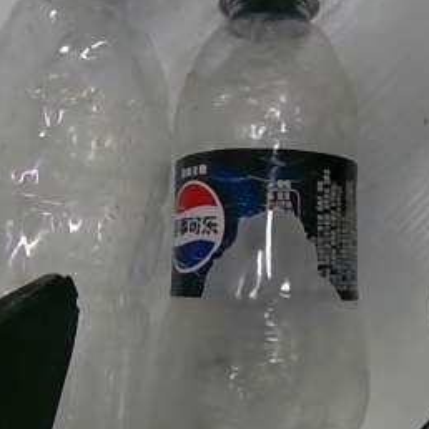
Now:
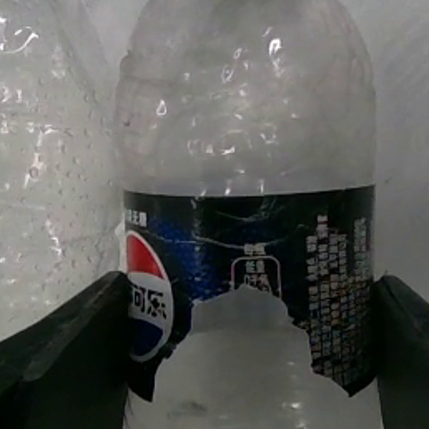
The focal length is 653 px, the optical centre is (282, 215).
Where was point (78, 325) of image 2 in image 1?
on the gripper
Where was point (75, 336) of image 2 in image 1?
on the gripper
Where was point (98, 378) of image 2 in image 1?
on the gripper
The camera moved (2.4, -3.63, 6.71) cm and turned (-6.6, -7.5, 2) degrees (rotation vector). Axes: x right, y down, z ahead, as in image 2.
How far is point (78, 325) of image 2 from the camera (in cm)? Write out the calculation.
Match in image 1: it moves with the camera, so can't triangulate
Estimated depth: about 10.9 cm
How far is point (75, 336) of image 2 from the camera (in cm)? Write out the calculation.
Match in image 1: it moves with the camera, so can't triangulate
Estimated depth: about 10.3 cm
